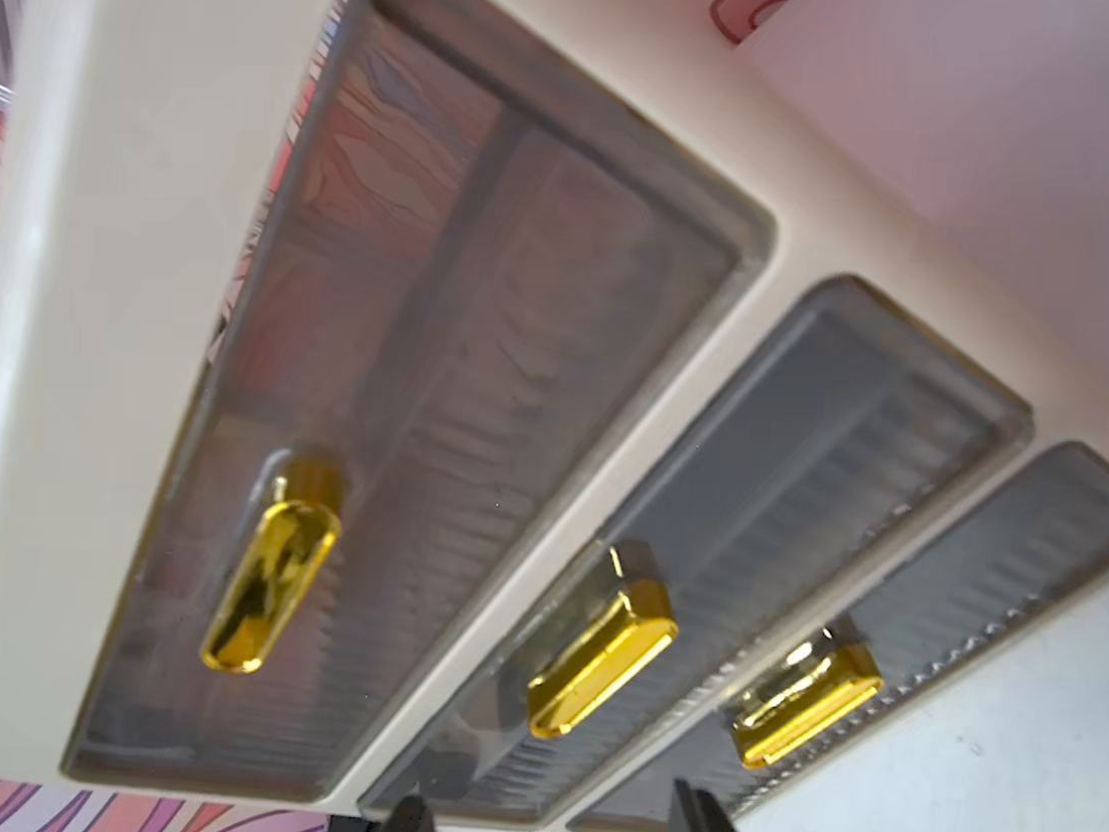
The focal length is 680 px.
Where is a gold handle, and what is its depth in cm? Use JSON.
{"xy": [274, 561], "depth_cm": 12.0}
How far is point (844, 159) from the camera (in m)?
0.10
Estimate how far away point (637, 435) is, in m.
0.12
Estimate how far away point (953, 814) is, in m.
0.21
